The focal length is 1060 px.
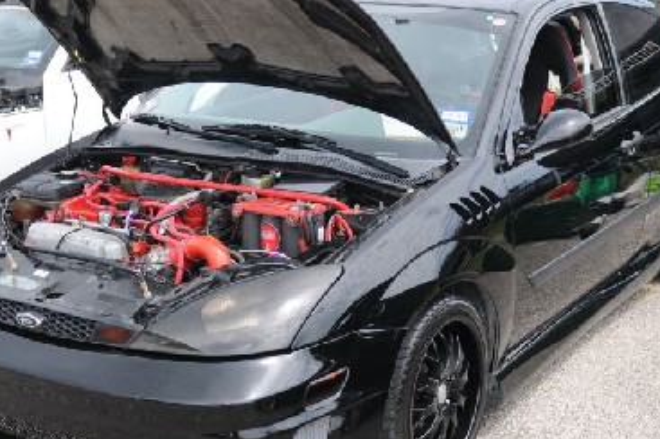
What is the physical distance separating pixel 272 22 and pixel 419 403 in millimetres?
1323

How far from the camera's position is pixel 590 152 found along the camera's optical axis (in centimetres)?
422

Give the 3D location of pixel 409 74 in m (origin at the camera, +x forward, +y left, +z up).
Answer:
(3.33, -0.25, 0.46)

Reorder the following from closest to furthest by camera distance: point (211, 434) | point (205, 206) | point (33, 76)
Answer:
1. point (211, 434)
2. point (205, 206)
3. point (33, 76)

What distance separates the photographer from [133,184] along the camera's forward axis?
3.81 meters

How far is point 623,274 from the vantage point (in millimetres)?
4752

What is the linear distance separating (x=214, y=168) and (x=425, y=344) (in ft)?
3.53

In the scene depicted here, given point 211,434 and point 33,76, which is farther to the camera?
point 33,76

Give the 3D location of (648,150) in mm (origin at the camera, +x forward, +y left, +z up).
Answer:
(4815, -1443, 314)

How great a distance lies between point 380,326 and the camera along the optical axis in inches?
117

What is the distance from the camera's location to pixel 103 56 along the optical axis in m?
4.19

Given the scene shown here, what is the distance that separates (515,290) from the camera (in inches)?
145

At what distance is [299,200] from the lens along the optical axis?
343cm

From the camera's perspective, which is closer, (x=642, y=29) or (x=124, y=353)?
(x=124, y=353)

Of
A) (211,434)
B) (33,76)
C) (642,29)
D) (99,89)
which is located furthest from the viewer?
(33,76)

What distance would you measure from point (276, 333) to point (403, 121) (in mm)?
1084

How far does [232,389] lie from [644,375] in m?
2.33

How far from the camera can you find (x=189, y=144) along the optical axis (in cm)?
391

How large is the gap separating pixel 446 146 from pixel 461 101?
0.31m

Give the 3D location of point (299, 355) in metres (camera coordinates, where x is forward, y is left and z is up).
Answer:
(2.80, 0.08, -0.36)

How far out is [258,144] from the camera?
3810mm

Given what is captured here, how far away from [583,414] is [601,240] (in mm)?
756

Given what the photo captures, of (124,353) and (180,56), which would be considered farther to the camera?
(180,56)
